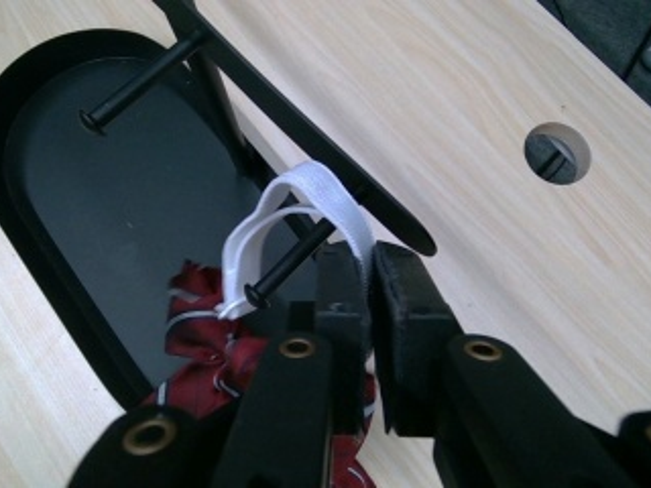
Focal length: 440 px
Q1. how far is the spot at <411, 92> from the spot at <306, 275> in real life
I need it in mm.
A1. ~159mm

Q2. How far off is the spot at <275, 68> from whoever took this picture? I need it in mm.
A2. ~333mm

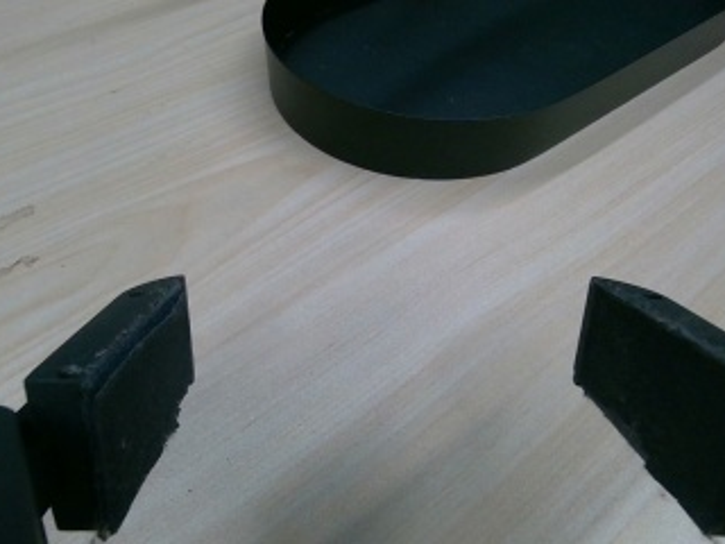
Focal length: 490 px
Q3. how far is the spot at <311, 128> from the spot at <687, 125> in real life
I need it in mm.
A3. ~176mm

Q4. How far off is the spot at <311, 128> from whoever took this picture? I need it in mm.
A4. ~214mm

